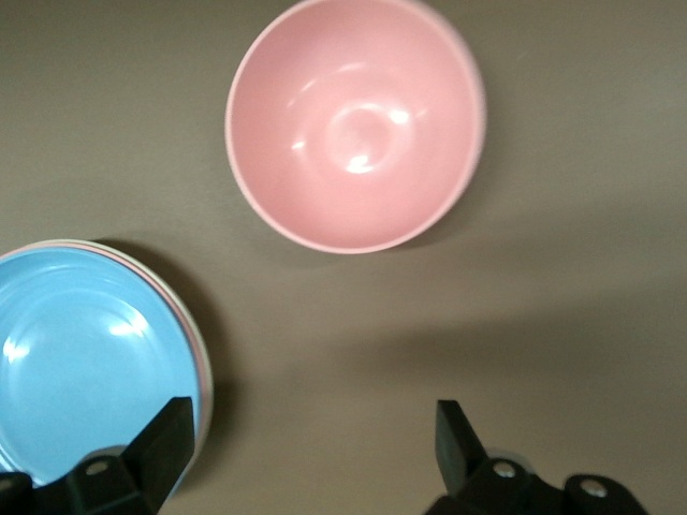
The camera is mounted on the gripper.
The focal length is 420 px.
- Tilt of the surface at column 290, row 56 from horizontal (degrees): 54
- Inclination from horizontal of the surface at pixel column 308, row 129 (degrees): 14
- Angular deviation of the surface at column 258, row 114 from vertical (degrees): 39
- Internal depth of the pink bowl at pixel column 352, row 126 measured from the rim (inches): 1.7
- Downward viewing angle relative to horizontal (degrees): 80
